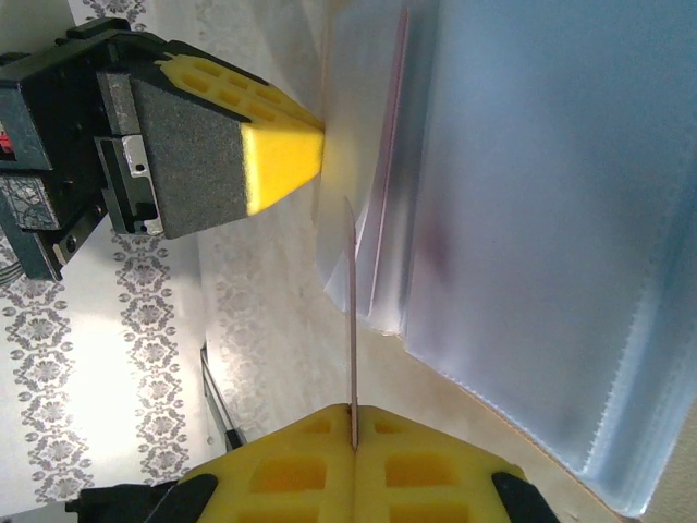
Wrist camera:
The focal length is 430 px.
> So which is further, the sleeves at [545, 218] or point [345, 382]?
Point [345, 382].
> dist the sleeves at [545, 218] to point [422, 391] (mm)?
75 mm.
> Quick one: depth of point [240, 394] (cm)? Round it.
41 cm.
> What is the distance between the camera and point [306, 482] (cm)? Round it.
7 cm.
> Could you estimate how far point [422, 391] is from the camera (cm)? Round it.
14 cm.
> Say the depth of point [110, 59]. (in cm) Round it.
15 cm.
